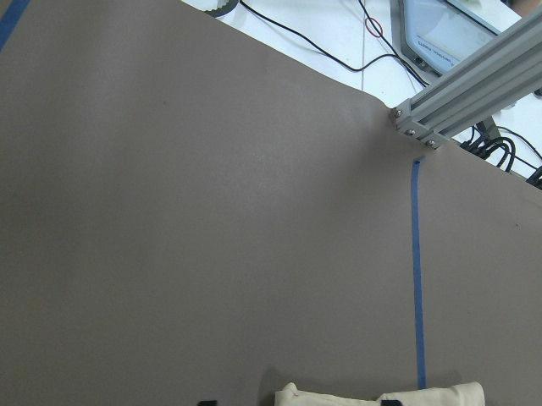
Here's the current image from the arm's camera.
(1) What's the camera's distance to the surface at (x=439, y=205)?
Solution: 45 cm
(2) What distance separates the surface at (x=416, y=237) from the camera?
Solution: 41 cm
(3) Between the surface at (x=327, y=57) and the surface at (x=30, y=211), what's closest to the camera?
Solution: The surface at (x=30, y=211)
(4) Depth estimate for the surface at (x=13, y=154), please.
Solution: 25 cm
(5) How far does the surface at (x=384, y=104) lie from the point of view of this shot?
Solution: 46 cm
